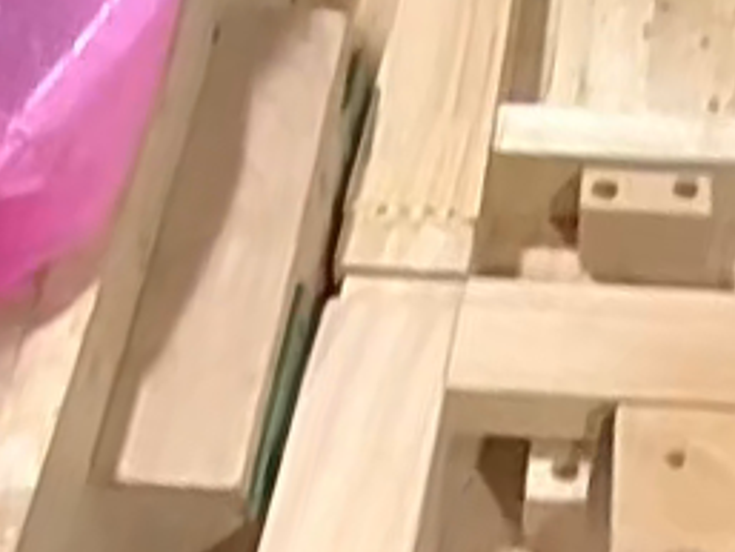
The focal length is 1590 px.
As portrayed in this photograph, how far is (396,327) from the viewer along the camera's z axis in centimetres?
55.3

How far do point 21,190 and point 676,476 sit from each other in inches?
8.69

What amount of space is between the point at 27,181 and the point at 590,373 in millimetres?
192

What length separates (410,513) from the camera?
19.07 inches

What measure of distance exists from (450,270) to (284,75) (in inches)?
3.74

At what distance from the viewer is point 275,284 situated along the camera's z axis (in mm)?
539

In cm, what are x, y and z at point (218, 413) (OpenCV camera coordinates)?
(-4.7, 4.3, 50.5)

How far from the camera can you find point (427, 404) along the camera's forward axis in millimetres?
521

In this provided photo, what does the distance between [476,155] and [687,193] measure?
0.270 ft

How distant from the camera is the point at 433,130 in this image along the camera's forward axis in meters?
0.62

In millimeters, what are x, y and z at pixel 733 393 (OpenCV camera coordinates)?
(119, 38, 512)

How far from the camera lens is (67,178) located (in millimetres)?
492

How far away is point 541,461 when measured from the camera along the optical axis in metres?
0.54

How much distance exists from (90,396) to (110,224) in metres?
0.06

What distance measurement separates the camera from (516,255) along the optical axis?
635mm

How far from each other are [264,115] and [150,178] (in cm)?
6.1

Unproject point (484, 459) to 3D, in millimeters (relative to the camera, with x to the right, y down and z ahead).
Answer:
(43, 67, 581)

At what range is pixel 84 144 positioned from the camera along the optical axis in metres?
0.49
